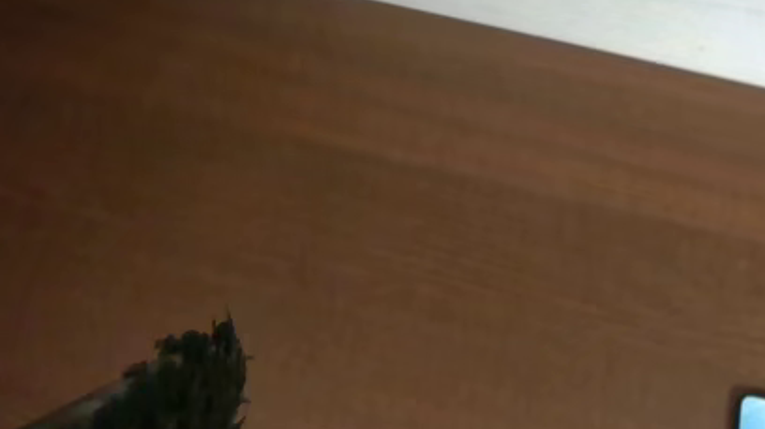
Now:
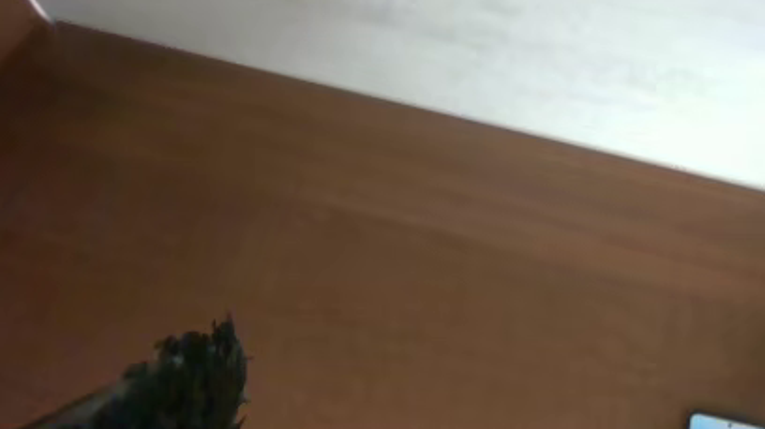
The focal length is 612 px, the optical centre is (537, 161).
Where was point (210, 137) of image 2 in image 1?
[168, 58]
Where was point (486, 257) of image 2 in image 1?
[497, 200]
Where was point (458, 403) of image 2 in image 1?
[462, 380]
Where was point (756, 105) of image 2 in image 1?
out of view
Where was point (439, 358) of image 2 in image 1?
[440, 326]
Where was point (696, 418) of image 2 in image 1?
[748, 401]
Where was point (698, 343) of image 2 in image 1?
[754, 305]
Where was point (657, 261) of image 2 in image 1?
[706, 202]
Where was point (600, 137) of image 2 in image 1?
[639, 45]
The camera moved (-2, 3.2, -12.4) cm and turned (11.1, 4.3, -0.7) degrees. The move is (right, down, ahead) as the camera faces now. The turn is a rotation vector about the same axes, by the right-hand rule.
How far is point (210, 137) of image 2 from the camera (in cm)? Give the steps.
Same point in image 1: (168, 58)
Lens distortion: small
With the camera's turn undone = (168, 58) rotated by (-11.1, -4.3, 0.7) degrees = (109, 171)
Parallax in x = 109 - 210 = -101 px
Pixels from centre = 109 - 537 = -428 px
Depth = (focal length · move right - pixels from centre · move ahead) / parallax = (612 · (-2) - (-428) · (-12.4)) / (-101) = (-1224 - 5307.2) / (-101) = -6531.2 / (-101) = 64.7 cm
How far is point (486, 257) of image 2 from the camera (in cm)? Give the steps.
Same point in image 1: (497, 200)
Lens distortion: small
With the camera's turn undone = (497, 200) rotated by (-11.1, -4.3, 0.7) degrees = (447, 322)
Parallax in y = 322 - 257 = 65 px
Pixels from centre = 322 - 161 = 161 px
Depth = (focal length · move down - pixels from centre · move ahead) / parallax = (612 · 3.2 - 161 · (-12.4)) / 65 = (1958.4 - (-1996.4)) / 65 = 3954.8 / 65 = 60.8 cm
